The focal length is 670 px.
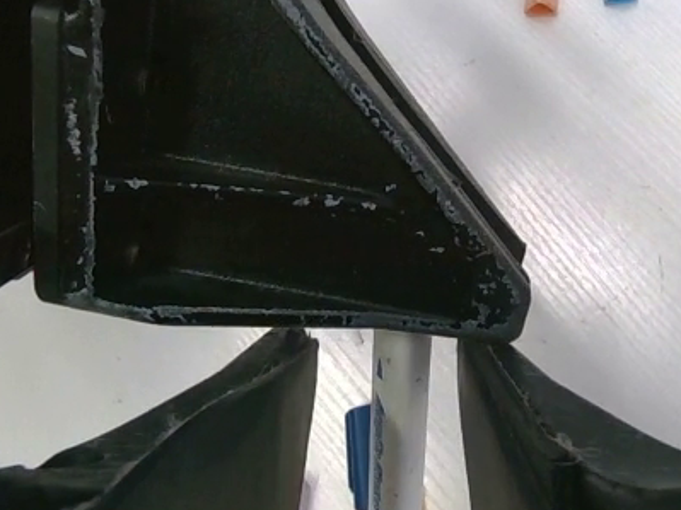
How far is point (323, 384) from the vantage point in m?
0.281

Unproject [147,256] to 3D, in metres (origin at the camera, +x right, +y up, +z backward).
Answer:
(-0.033, 0.000, -0.119)

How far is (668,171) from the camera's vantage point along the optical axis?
24.4 cm

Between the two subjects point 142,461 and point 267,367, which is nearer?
point 142,461

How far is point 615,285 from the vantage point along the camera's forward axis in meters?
0.246

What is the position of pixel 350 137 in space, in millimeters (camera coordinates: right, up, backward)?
(2, 19, -111)

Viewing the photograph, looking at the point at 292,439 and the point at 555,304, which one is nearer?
the point at 292,439

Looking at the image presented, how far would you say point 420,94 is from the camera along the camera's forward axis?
28.1cm

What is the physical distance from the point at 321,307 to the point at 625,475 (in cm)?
6.6

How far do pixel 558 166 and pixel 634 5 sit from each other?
70 millimetres

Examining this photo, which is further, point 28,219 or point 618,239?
point 618,239

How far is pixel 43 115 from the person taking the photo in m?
0.103

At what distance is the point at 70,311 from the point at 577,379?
0.758 feet

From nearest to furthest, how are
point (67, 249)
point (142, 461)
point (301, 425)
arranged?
point (142, 461)
point (67, 249)
point (301, 425)

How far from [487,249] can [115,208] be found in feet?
0.206

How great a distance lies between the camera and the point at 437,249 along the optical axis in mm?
118

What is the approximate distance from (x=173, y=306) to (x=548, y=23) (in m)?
0.213

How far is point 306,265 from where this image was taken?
0.390 feet

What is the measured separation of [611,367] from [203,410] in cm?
19.4

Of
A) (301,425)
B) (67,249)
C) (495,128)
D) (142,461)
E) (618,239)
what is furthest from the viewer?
(495,128)

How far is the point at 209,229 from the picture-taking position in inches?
4.60

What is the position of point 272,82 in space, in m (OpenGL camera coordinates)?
(-0.011, 0.028, -0.108)

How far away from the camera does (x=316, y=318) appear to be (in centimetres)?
12.1
